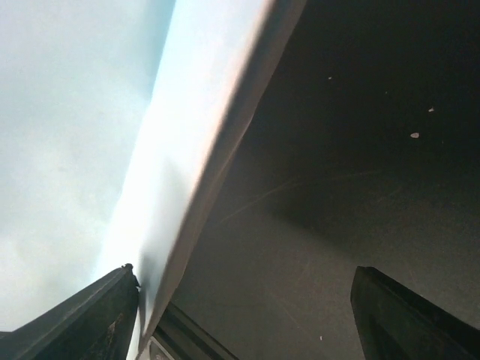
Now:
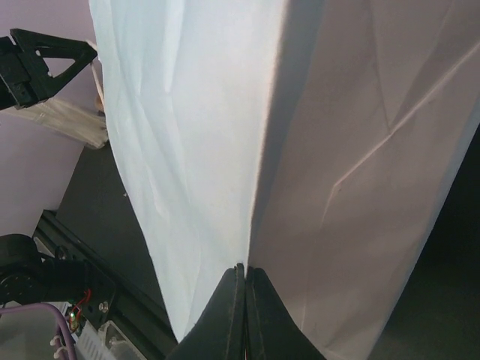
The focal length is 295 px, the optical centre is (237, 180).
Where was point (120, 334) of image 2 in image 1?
[163, 352]
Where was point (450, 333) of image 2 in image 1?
out of view
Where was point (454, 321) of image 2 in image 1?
out of view
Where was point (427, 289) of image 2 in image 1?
out of view
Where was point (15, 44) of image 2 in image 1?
out of view
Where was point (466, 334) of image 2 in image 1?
out of view
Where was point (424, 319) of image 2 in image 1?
out of view
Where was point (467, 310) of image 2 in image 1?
out of view
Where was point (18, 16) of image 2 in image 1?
out of view
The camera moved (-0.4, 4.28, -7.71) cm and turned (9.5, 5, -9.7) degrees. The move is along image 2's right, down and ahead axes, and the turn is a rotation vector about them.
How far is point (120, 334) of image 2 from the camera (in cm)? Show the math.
Same point in image 1: (163, 352)
Lens distortion: small
Without the rotation = (163, 352) rotated by (-9.5, -5, 9.7) degrees = (87, 412)
Disparity in y = 412 - 334 = 78 px
Pixels from centre = 412 - 180 = 232 px
Depth = (focal length * move down - pixels from centre * move ahead) / disparity = (295 * 4.28 - 232 * (-7.71)) / 78 = (1262.6 - (-1788.72)) / 78 = 3051.32 / 78 = 39.1 cm
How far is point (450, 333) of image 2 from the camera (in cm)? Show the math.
Same point in image 1: out of view, so can't triangulate
Depth by eye ≈ 19.4 cm
